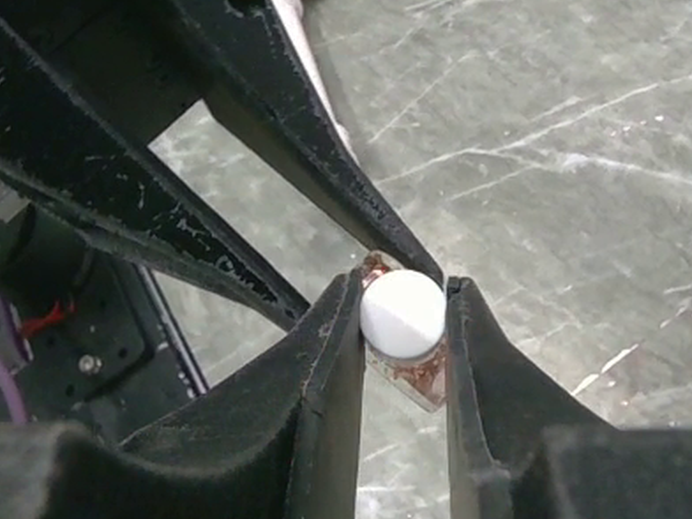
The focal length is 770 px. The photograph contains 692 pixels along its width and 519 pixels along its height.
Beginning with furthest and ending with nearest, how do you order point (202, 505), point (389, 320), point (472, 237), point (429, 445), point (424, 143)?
point (424, 143) → point (472, 237) → point (429, 445) → point (389, 320) → point (202, 505)

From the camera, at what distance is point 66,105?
0.132 m

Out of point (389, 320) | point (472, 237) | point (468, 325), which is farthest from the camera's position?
point (472, 237)

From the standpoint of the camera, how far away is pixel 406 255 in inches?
6.61

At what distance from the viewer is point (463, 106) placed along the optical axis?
0.502m

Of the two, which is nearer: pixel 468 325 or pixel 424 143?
pixel 468 325

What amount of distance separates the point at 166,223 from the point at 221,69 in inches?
1.21

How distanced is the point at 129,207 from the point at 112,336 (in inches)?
15.25

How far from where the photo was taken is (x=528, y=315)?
1.432 ft

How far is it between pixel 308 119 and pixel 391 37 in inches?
16.33

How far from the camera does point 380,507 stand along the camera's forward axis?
42.8 cm

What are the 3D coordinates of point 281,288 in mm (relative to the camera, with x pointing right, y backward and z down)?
(-13, -162, 6)

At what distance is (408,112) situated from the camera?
515 mm

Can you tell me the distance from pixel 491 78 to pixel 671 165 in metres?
0.134

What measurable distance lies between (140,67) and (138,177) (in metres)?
0.038

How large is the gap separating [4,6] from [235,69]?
1.58 inches

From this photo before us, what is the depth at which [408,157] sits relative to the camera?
0.502 m

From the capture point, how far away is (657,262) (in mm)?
421

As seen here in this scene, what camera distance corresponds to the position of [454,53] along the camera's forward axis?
52.0 cm

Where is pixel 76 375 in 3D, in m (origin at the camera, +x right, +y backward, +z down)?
(-0.167, -0.511, 0.071)

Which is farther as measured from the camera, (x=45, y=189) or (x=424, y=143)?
(x=424, y=143)

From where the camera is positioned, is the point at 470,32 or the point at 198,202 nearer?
the point at 198,202

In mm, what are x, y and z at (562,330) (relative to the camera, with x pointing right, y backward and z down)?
(122, -426, 40)
